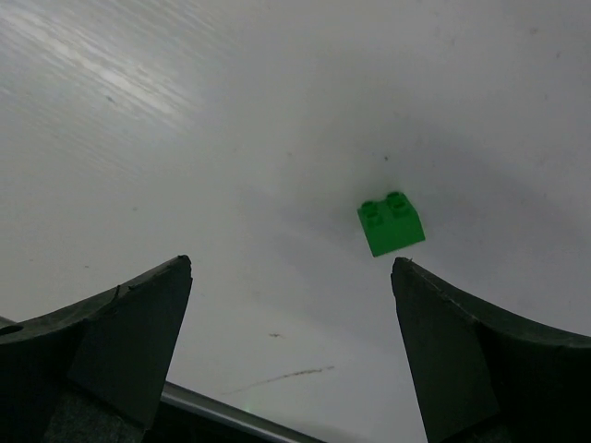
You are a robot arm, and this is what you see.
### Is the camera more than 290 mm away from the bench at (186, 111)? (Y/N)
N

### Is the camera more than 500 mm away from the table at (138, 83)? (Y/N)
N

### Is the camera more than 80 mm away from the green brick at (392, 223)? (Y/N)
Y

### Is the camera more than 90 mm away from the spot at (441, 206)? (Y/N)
Y

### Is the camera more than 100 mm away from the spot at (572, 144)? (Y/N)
Y

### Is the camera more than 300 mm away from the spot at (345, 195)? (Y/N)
N

